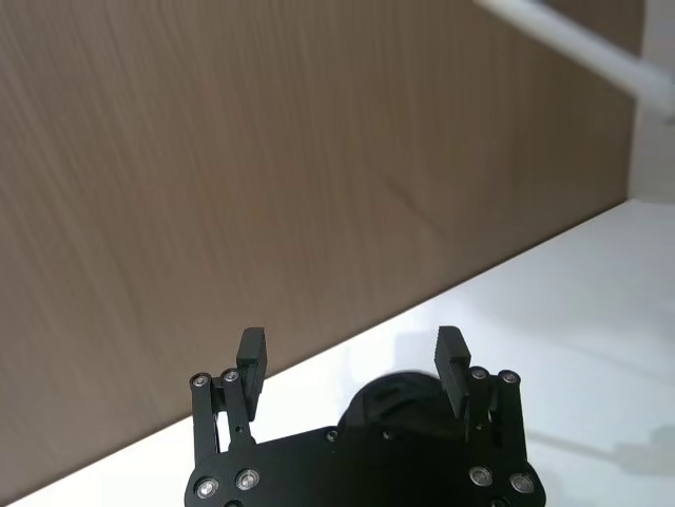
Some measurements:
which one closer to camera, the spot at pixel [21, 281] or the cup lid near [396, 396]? cup lid near [396, 396]
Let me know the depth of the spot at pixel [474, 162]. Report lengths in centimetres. 51.1
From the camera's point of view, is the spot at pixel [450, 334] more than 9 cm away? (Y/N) Y
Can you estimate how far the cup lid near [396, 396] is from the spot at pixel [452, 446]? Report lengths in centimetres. 10.9
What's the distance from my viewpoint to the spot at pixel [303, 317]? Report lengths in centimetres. 45.4
